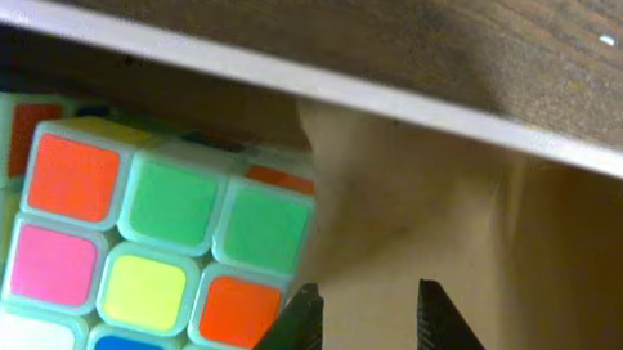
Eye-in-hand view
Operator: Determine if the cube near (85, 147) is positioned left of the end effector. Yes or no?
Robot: Yes.
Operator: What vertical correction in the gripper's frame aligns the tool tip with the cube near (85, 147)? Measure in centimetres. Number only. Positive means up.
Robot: 3.2
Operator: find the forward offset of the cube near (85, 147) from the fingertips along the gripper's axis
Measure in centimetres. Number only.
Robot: 1.6
